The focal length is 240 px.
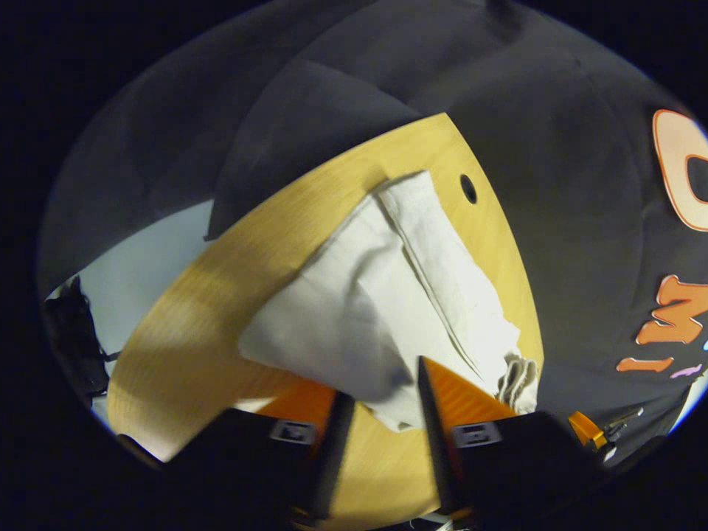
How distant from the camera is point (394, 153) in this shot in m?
0.21

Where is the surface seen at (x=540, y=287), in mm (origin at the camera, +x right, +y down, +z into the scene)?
(496, 68, 487)

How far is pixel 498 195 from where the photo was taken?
39.4 centimetres

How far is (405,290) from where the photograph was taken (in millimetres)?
177

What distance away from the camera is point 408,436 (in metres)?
0.17

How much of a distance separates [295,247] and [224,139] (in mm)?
342

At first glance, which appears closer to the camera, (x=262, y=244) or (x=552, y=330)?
(x=262, y=244)

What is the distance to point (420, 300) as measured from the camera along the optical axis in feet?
0.61

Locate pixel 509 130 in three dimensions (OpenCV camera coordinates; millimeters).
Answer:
(250, -266, 272)

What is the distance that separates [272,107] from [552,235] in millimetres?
592

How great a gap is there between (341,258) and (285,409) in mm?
103

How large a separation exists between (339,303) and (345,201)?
0.266 feet

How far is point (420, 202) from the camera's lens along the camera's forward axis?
16.2 cm

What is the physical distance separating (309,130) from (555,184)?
0.45 meters

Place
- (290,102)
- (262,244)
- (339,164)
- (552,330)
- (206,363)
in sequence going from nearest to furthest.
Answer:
(206,363), (262,244), (339,164), (290,102), (552,330)

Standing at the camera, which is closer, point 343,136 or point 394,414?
point 394,414

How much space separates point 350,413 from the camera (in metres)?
0.09

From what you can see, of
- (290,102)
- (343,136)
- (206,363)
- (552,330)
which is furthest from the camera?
(552,330)

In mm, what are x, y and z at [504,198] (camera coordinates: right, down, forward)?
(298, -159, 391)

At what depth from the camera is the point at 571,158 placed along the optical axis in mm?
226

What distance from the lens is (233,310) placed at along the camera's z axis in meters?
0.11

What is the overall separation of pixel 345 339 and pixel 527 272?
565 millimetres

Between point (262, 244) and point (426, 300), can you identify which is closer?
point (262, 244)
